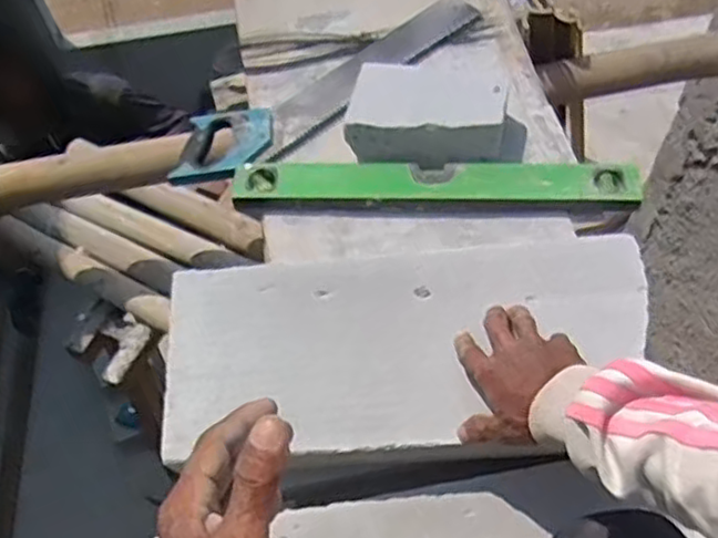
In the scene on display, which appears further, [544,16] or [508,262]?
[544,16]

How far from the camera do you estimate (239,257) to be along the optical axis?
54.14 inches

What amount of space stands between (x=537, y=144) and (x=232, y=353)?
513 millimetres

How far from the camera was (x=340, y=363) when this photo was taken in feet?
2.389

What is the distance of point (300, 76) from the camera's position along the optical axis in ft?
3.565

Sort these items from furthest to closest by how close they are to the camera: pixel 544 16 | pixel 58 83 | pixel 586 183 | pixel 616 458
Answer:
pixel 58 83 > pixel 544 16 > pixel 586 183 > pixel 616 458

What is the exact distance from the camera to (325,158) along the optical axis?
38.53 inches

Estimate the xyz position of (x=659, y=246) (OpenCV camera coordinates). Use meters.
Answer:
(0.811, -0.061, 2.010)

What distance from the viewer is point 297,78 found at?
1.089 m

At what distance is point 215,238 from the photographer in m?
1.376

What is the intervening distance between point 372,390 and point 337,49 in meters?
0.591

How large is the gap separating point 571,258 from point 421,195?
26.0cm

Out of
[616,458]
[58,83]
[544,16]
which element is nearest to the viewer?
[616,458]

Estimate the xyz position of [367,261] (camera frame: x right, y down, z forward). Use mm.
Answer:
(8, -7, 754)

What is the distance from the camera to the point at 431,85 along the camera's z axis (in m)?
0.997

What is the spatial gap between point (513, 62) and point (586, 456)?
734 millimetres

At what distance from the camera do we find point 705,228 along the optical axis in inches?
69.76

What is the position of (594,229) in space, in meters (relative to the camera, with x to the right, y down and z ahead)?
(0.291, -0.049, 0.922)

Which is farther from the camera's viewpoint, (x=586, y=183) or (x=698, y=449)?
(x=586, y=183)

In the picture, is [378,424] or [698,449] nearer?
[698,449]

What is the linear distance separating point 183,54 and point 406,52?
5.580 ft

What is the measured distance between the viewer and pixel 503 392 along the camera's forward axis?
0.592 meters

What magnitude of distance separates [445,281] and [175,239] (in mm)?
776
